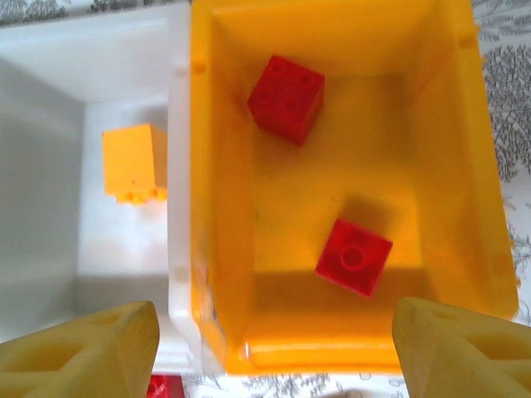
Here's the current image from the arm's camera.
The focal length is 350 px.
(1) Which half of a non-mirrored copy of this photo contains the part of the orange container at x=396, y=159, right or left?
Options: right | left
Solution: right
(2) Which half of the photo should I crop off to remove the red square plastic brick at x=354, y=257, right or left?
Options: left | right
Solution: right
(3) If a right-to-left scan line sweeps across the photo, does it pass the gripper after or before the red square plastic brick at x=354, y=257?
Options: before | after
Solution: after
